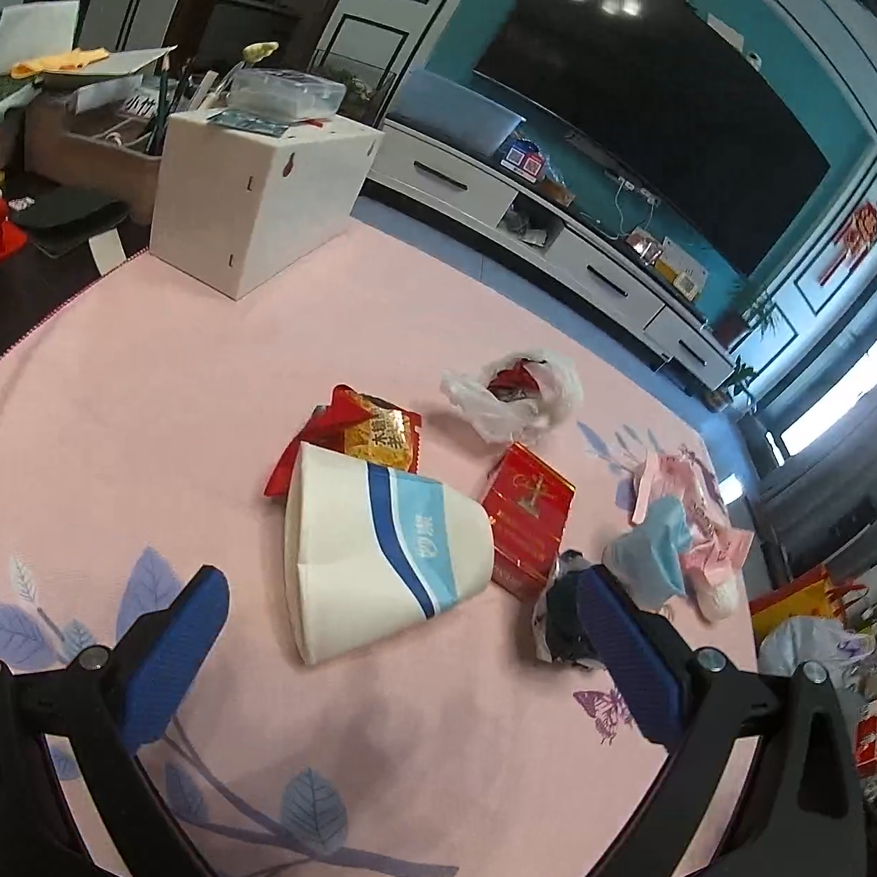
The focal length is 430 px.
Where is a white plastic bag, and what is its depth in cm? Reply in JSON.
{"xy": [522, 420], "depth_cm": 27.5}
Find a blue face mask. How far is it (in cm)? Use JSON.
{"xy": [643, 559], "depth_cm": 24.5}
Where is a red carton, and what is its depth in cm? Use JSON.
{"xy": [527, 499], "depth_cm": 24.9}
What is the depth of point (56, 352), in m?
0.187
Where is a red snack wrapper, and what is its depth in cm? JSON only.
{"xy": [364, 426], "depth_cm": 21.7}
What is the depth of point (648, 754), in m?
0.195
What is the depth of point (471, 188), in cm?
144.9
